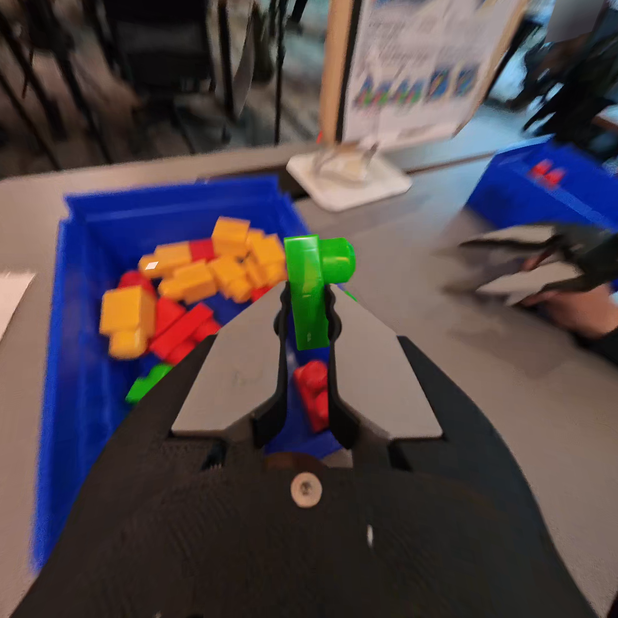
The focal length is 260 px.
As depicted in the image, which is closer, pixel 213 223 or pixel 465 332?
pixel 213 223

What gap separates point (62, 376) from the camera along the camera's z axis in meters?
0.168

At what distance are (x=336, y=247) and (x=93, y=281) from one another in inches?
9.29

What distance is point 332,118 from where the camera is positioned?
311 mm

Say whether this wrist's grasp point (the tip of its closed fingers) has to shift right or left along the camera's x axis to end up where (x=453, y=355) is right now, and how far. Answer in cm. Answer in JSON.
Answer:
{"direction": "right", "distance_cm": 18.8}

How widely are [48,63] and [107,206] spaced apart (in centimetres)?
331.2

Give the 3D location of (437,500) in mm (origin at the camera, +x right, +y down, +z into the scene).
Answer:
(24, 36, 48)

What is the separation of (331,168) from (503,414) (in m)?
0.497

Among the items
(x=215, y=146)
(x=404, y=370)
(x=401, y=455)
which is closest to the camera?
(x=401, y=455)

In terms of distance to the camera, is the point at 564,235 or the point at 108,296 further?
the point at 564,235

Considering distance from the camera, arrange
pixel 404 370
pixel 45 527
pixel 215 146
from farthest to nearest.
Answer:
pixel 215 146 → pixel 45 527 → pixel 404 370

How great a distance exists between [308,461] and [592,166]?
2.457 feet

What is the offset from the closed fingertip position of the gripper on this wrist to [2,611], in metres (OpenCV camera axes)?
(-0.202, 0.215, 0.019)

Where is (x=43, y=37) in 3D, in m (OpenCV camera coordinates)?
(-1.733, -1.771, 1.691)

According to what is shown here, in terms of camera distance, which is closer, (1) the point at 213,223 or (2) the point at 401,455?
(2) the point at 401,455

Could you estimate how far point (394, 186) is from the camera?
53.1 cm

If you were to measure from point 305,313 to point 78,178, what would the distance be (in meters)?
0.488

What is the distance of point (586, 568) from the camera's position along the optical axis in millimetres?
236

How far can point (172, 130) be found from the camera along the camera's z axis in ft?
6.199

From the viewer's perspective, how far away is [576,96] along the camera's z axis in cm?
165.2

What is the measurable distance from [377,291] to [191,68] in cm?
190.8

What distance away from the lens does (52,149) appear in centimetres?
158.3

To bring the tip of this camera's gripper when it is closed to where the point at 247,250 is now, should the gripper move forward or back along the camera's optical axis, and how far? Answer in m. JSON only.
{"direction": "forward", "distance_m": 0.164}

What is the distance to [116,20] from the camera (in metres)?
1.209

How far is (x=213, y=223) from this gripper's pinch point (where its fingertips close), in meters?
0.229

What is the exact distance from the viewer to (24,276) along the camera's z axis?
0.990 ft

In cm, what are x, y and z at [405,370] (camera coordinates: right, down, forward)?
(3.0, 1.9, 8.1)
